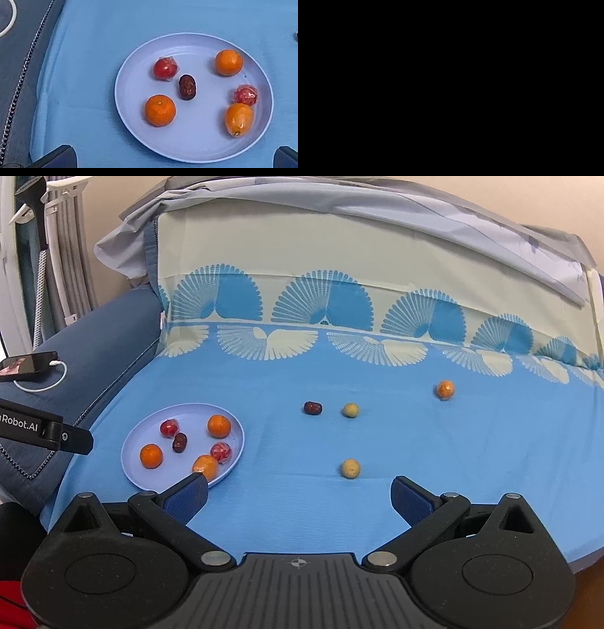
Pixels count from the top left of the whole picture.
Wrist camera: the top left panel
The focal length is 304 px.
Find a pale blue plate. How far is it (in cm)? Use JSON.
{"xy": [186, 149], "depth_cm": 34.3}
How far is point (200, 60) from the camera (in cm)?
42.6
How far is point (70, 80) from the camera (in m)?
0.393
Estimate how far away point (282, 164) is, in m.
0.130
